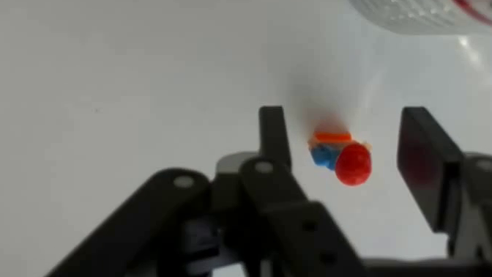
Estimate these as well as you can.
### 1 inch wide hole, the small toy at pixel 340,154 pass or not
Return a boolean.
True

